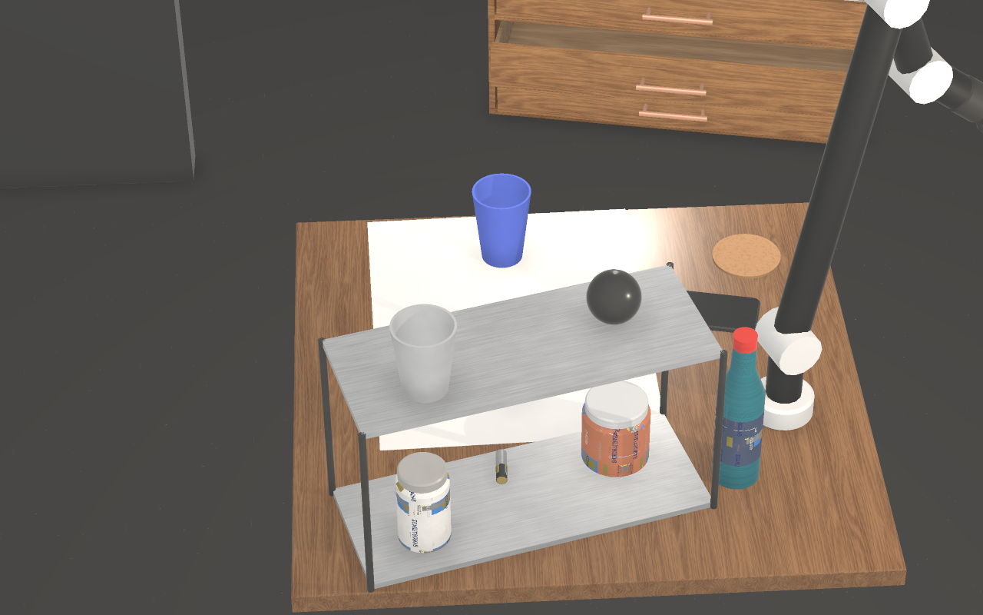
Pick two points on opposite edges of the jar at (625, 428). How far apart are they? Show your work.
Actual span ≈ 8.5 cm
Opposite edges: (581, 428), (649, 428)
Span in pixels = 649 − 581 = 68 px
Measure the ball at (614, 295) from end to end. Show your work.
Actual span ≈ 6.4 cm
Opposite edges: (597, 318), (630, 275)
Span in pixels = √((630 − 597)² + (318 − 275)²) = 54 px
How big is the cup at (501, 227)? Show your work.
Actual span ≈ 13.1 cm
Opposite edges: (501, 174), (501, 267)
Span in pixels = 267 − 174 = 93 px
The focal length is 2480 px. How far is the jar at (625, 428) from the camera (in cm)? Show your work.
Distance = focal length × actual span / span in pixels = 2480 × 8.5 / 68 = 310.0 cm
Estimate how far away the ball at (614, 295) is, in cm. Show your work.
Distance = focal length × actual span / span in pixels = 2480 × 6.4 / 54 = 293.9 cm
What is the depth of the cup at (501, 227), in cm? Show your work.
Distance = focal length × actual span / span in pixels = 2480 × 13.1 / 93 = 349.3 cm
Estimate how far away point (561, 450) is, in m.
3.18
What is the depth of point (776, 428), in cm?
321.7
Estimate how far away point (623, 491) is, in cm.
312.6
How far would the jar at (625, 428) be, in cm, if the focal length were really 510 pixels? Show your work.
Distance = focal length × actual span / span in pixels = 510 × 8.5 / 68 = 63.8 cm
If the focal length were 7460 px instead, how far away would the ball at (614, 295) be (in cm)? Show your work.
Distance = focal length × actual span / span in pixels = 7460 × 6.4 / 54 = 884.1 cm
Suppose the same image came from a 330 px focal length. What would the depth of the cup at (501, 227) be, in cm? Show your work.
Distance = focal length × actual span / span in pixels = 330 × 13.1 / 93 = 46.5 cm
